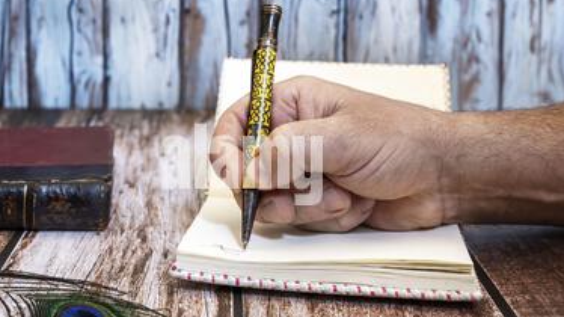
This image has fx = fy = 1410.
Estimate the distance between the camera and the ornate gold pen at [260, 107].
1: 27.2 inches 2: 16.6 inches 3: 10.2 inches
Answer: 1: 27.2 inches
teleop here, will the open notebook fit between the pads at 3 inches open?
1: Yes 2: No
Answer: 2: No
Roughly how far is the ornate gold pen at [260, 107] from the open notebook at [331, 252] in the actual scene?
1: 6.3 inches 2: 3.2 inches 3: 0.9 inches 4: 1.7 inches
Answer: 2: 3.2 inches
